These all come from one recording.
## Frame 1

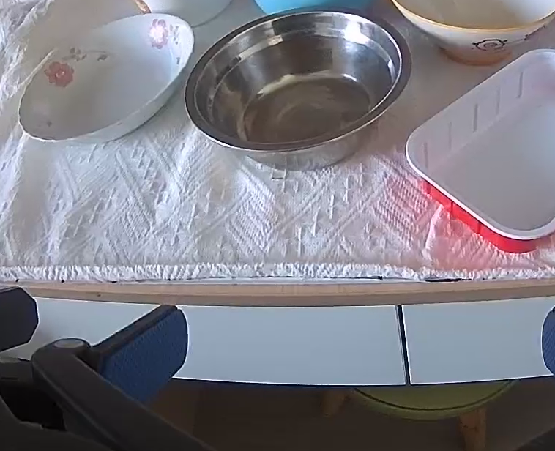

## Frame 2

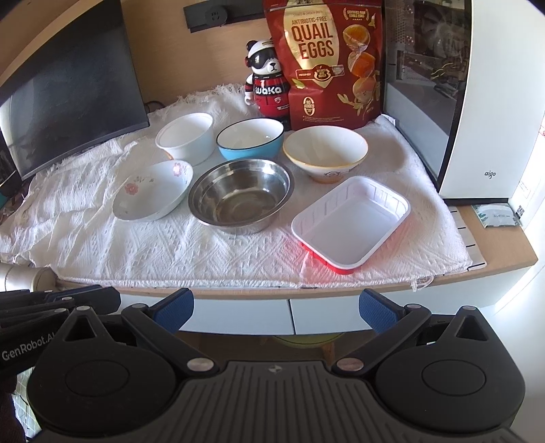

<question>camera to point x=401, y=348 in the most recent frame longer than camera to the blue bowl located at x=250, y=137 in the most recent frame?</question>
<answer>no</answer>
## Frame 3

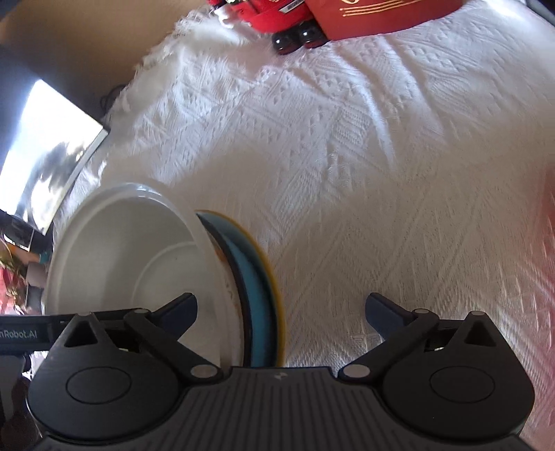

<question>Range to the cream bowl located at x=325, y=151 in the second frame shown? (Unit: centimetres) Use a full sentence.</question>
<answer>From the lens, the cream bowl located at x=325, y=151 in the second frame shown is about 47.3 cm away.</answer>
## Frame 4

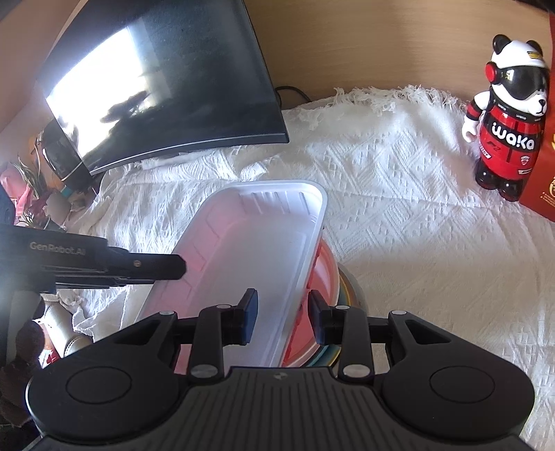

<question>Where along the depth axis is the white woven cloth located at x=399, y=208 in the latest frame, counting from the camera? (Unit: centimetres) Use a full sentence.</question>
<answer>The estimated depth of the white woven cloth located at x=399, y=208 in the latest frame from the camera is 33.8 cm.</answer>
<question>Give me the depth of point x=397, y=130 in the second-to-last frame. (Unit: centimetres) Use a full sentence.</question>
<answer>The depth at point x=397, y=130 in the second-to-last frame is 17.1 cm.</answer>
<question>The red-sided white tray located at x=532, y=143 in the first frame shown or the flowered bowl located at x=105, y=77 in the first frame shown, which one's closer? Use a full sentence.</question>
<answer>In the comparison between the flowered bowl located at x=105, y=77 in the first frame shown and the red-sided white tray located at x=532, y=143 in the first frame shown, the closer to the camera is the red-sided white tray.</answer>
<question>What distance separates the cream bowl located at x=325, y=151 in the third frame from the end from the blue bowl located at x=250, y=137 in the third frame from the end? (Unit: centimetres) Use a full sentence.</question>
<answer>The segment joining the cream bowl located at x=325, y=151 in the third frame from the end and the blue bowl located at x=250, y=137 in the third frame from the end has a length of 17.0 cm.</answer>
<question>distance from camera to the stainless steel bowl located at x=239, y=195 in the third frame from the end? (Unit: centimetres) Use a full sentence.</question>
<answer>Measured from the camera, the stainless steel bowl located at x=239, y=195 in the third frame from the end is 45.2 cm away.</answer>
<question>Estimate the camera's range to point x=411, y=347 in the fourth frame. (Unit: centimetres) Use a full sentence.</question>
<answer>The distance between the lens and point x=411, y=347 in the fourth frame is 6.3 cm.</answer>
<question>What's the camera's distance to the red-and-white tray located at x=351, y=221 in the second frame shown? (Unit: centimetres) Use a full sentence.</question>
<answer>The z-distance from the camera to the red-and-white tray located at x=351, y=221 in the second frame shown is 38.2 cm.</answer>
